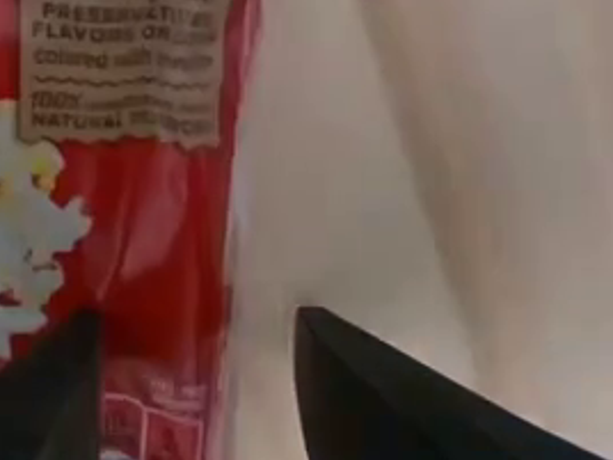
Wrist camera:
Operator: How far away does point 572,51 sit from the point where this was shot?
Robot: 10.5 centimetres
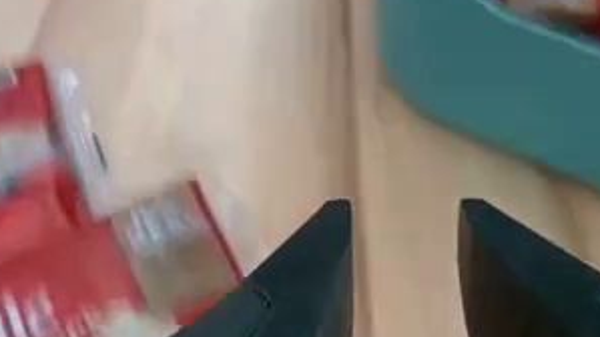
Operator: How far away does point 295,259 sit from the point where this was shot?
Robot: 8.2 centimetres
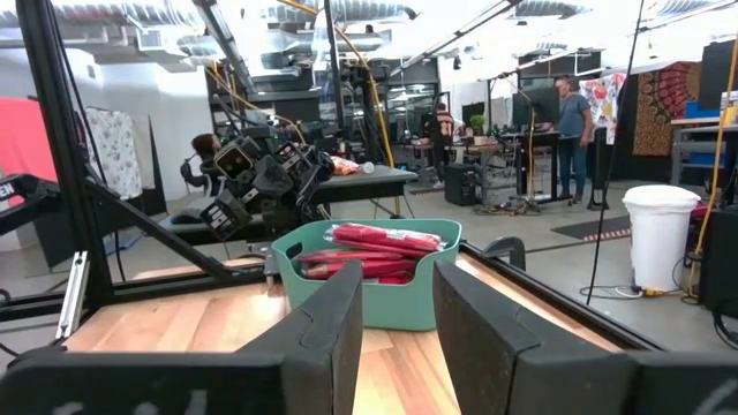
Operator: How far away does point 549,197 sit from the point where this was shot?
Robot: 446.8 centimetres
